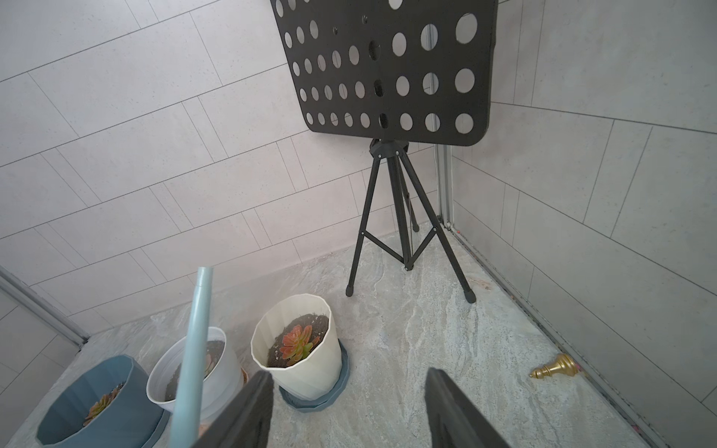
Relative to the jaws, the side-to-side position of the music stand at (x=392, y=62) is 5.5 cm right.
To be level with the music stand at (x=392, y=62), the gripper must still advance 33.1 cm.
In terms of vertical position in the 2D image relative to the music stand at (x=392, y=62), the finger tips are further down.
